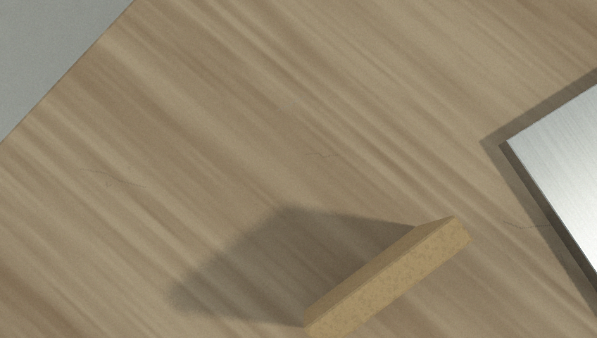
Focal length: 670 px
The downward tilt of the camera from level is 82°.
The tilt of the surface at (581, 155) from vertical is 90°.
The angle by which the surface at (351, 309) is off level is 0°.
